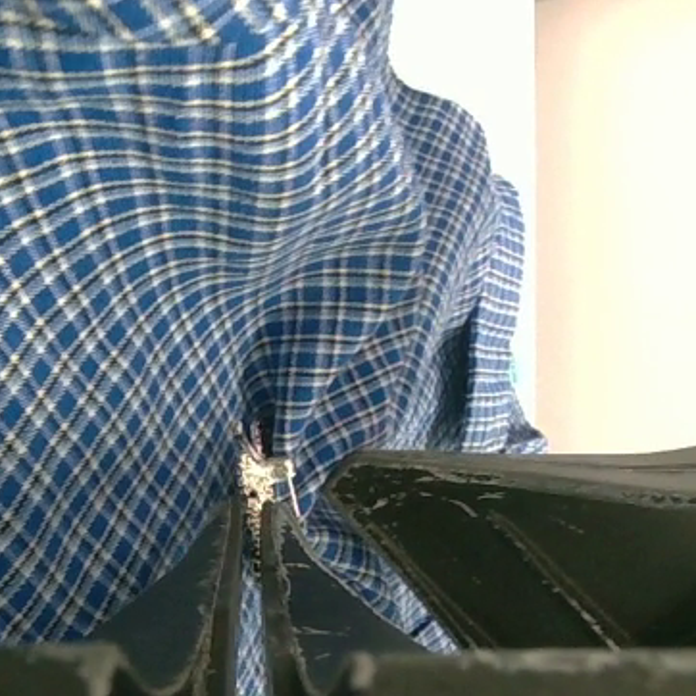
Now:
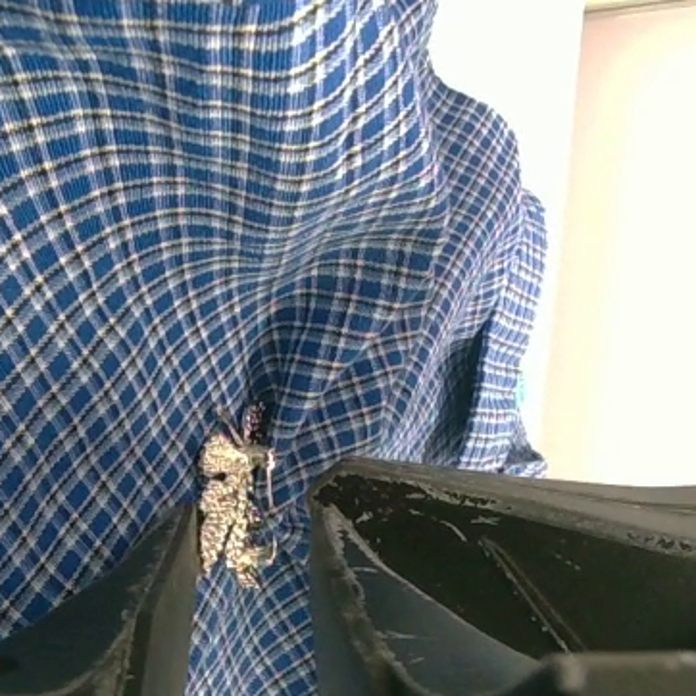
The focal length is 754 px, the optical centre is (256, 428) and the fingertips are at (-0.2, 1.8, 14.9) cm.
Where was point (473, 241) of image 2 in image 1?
[455, 235]
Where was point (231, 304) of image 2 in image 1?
[222, 321]
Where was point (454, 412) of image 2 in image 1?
[452, 400]
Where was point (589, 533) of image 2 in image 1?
[587, 497]
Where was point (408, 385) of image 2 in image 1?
[408, 381]
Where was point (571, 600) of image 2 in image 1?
[579, 562]
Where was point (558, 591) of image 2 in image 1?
[566, 554]
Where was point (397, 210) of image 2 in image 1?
[375, 219]
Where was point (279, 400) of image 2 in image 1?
[279, 414]
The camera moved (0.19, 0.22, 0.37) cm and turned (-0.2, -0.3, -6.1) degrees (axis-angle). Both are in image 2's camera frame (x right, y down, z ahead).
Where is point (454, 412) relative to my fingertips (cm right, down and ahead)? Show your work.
Same point in image 1: (452, 400)
Lens distortion: small
Without the rotation = (452, 400) rotated by (0.2, 0.3, 6.1) degrees = (458, 419)
Parallax in y = 419 - 412 = 7 px, too small to triangulate
Depth ~ 28.8 cm
Right of the camera = (x - centre x) * depth / focal length = (454 - 256) * 28.8 / 754 = 7.6 cm
Down from the camera = (y - centre y) * depth / focal length = (412 - 428) * 28.8 / 754 = -0.6 cm
Offset = (right, down, depth) - fingertips = (7.6, -0.6, 28.8) - (-0.2, 1.8, 14.9) = (7.8, -2.4, 13.9) cm
If I closed now, would that point be between the fingertips? no
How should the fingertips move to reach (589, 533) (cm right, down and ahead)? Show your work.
Same point in image 1: (587, 497)
Lens distortion: small
Without the rotation = (587, 497) rotated by (0.2, 0.3, 6.1) degrees = (582, 530)
Parallax in x = 582 - 589 = -7 px, too small to triangulate
Depth ~ 14.5 cm
Right of the camera = (x - centre x) * depth / focal length = (589 - 256) * 14.5 / 754 = 6.4 cm
Down from the camera = (y - centre y) * depth / focal length = (533 - 428) * 14.5 / 754 = 2.0 cm
Offset = (right, down, depth) - fingertips = (6.4, 2.0, 14.5) - (-0.2, 1.8, 14.9) = (6.6, 0.2, -0.4) cm
If I closed now, would that point be between the fingertips? no
